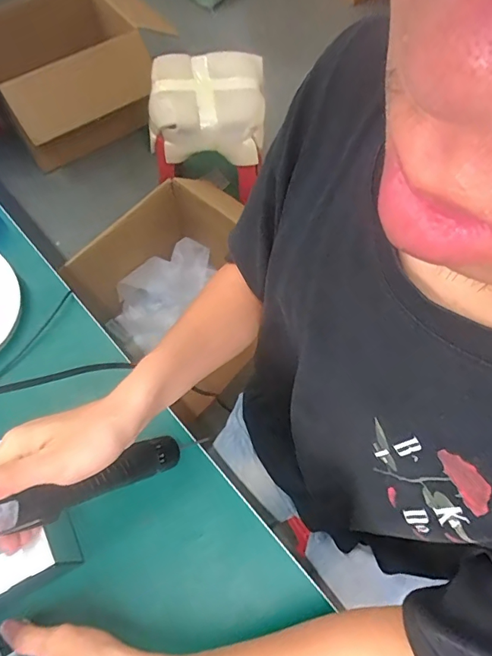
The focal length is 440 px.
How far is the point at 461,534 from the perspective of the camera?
0.866 feet

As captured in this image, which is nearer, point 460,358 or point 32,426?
point 460,358

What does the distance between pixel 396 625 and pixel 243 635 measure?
0.14 meters

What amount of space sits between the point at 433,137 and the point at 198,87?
127.0 centimetres

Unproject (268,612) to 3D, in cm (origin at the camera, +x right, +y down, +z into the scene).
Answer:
(2.1, 26.8, 41.6)

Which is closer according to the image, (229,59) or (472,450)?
(472,450)

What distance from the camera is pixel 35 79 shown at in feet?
4.30

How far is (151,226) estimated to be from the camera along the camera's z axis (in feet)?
3.91

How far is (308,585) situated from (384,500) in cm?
14.1

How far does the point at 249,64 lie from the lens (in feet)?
4.04

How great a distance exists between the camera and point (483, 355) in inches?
7.98

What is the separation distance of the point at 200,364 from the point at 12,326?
26.7cm

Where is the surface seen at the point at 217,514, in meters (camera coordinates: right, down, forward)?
(-0.030, 0.192, 0.452)

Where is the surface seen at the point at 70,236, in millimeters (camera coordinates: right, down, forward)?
(-679, -353, 1705)

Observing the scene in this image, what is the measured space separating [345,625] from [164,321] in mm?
1036

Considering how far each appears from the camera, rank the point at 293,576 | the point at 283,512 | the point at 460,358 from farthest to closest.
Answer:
1. the point at 283,512
2. the point at 293,576
3. the point at 460,358

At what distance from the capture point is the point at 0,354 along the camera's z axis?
0.52 meters

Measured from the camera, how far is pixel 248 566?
17.05 inches

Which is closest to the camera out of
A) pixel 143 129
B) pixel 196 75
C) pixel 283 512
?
pixel 283 512

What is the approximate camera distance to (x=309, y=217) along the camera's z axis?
0.31 m

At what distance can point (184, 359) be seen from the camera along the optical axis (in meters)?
0.41

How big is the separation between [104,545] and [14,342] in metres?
0.26

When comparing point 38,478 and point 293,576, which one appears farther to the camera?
point 293,576
